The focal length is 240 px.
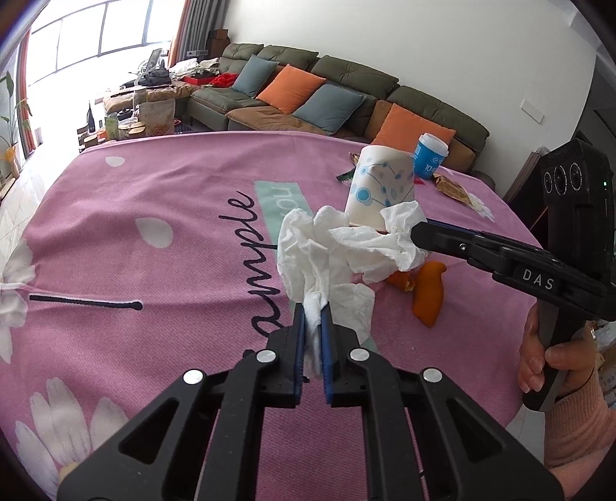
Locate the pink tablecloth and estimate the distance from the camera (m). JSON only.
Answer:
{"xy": [153, 269], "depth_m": 0.136}

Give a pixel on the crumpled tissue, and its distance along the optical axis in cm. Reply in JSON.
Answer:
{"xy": [339, 251], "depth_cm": 14.6}

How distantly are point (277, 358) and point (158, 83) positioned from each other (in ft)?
9.39

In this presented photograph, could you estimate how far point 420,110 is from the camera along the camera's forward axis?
118.8cm

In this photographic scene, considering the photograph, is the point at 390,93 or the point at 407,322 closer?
the point at 407,322

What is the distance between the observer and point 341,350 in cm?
8.5

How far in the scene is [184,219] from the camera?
171mm

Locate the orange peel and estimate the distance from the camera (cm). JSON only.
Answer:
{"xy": [427, 292], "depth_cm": 16.9}

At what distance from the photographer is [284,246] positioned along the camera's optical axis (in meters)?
0.13

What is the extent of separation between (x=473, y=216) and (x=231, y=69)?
263.3cm

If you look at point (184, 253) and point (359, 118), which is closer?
point (184, 253)

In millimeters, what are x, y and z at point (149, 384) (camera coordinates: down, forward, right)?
(72, 89, -87)

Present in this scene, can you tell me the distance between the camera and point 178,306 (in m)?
0.12

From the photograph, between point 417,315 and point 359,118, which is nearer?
point 417,315

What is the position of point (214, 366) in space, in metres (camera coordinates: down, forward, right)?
(0.064, 0.110, -0.053)

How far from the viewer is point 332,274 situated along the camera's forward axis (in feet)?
0.45

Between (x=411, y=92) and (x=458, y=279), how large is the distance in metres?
1.55

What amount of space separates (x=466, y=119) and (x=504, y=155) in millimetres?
366

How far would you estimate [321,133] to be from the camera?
128.0cm

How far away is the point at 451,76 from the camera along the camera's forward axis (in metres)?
1.06
